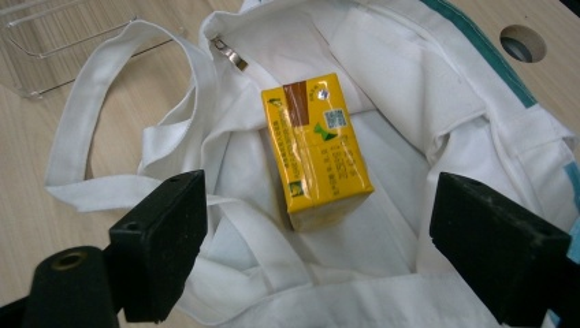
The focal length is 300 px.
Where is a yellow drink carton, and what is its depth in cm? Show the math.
Position in the image: (327, 186)
Opposite edges: (277, 162), (356, 142)
Size in the image = √((356 - 277)² + (162 - 142)²) = 81 px
Real size ≈ 3.8 cm
Distance = focal length · real size / size in the image = 300 · 3.8 / 81 = 14.1 cm
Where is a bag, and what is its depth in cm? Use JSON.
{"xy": [447, 115], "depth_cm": 20.5}
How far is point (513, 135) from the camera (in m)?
0.20
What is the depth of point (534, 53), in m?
0.31
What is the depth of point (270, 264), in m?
0.19
